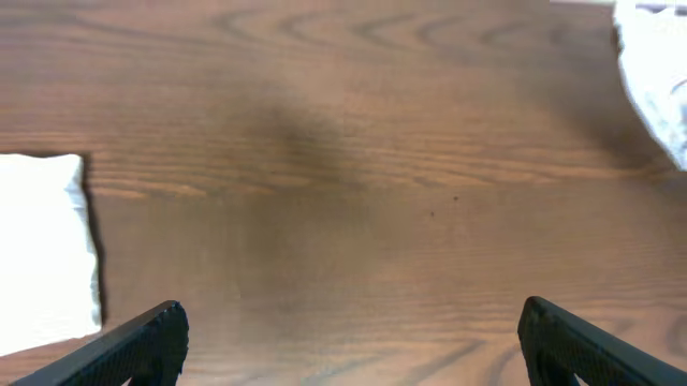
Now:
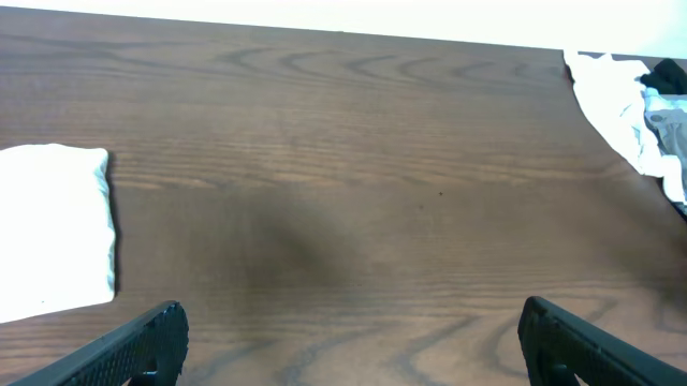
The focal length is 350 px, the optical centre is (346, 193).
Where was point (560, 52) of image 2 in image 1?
[610, 7]
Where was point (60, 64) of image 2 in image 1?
[17, 34]
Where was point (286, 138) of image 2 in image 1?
[283, 130]
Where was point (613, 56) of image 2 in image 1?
[677, 10]
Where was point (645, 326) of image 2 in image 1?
[658, 350]
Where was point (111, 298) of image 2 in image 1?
[98, 328]
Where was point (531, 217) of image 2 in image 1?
[552, 225]
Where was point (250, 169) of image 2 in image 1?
[244, 171]
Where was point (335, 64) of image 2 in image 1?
[342, 29]
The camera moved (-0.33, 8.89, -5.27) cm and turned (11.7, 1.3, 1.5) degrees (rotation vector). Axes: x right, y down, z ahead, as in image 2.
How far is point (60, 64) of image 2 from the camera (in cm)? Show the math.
In image 1: (17, 34)
Lens distortion: small
Corrected for the turn = (17, 34) rotated by (-11.7, -1.3, -1.5) degrees = (21, 120)
Parallax in y = 120 - 64 = 56 px
Pixels from centre = 120 - 193 = -73 px
Depth = (focal length * move down - pixels from centre * move ahead) / parallax = (350 * 8.89 - (-73) * (-5.27)) / 56 = (3111.5 - 384.71) / 56 = 2726.79 / 56 = 48.7 cm
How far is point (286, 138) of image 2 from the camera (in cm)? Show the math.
In image 1: (283, 130)
Lens distortion: small
Corrected for the turn = (283, 130) rotated by (-11.7, -1.3, -1.5) degrees = (275, 204)
Parallax in y = 204 - 138 = 66 px
Pixels from centre = 204 - 193 = 11 px
Depth = (focal length * move down - pixels from centre * move ahead) / parallax = (350 * 8.89 - 11 * (-5.27)) / 66 = (3111.5 - (-57.97)) / 66 = 3169.47 / 66 = 48.0 cm
